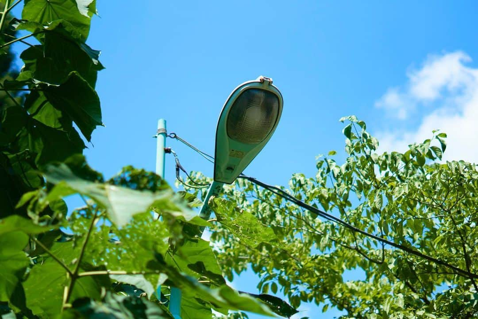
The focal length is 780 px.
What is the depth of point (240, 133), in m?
3.661
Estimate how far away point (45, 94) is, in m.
2.931
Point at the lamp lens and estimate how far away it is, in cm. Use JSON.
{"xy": [252, 115], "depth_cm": 364.7}
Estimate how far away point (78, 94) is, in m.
2.862
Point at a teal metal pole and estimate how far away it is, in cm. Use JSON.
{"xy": [160, 147], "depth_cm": 457.2}
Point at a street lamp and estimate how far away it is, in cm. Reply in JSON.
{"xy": [244, 130], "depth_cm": 365.6}
